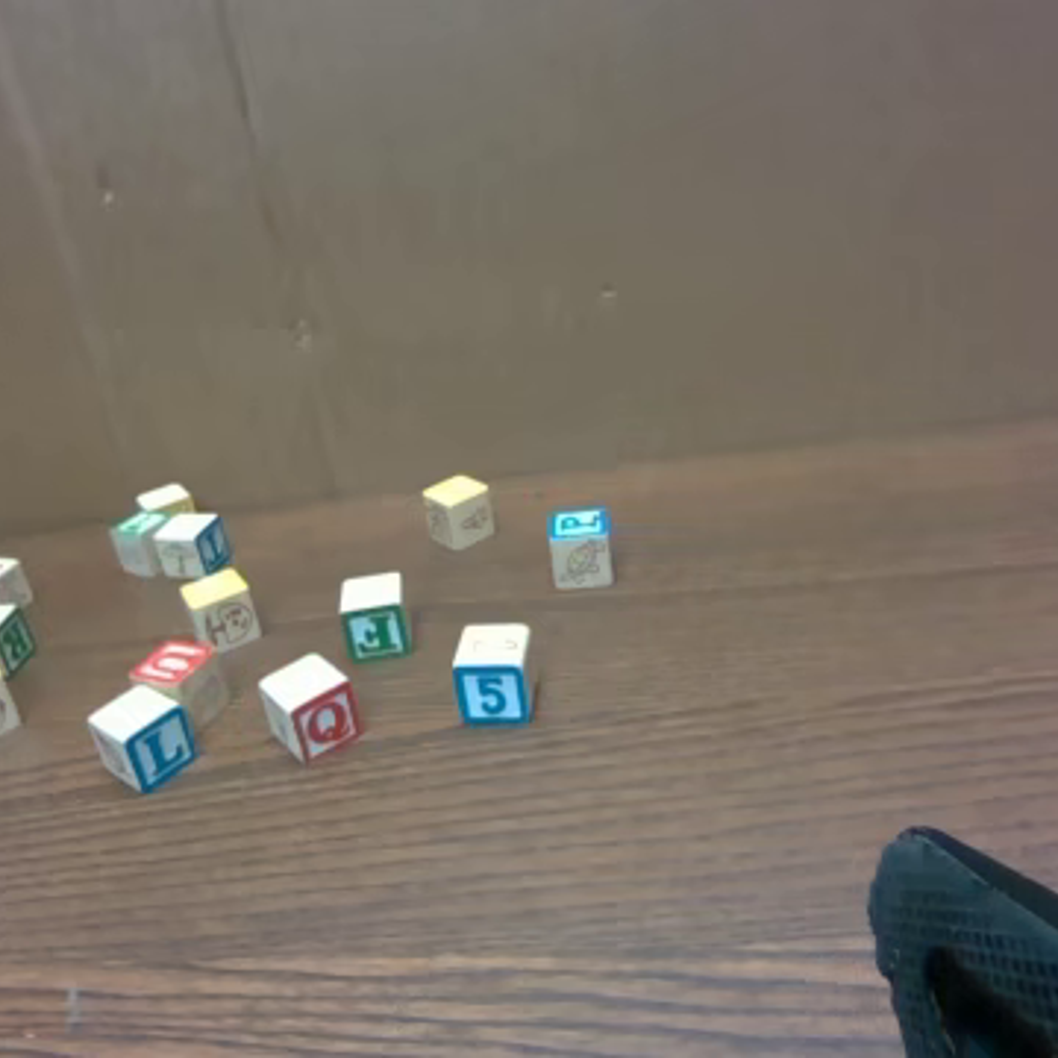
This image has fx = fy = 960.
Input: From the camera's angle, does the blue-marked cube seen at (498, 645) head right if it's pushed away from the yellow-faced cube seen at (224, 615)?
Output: Yes.
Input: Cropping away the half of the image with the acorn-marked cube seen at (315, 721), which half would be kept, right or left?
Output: Right.
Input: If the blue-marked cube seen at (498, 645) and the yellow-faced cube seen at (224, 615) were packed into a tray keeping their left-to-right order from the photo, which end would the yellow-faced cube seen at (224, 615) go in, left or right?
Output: Left.
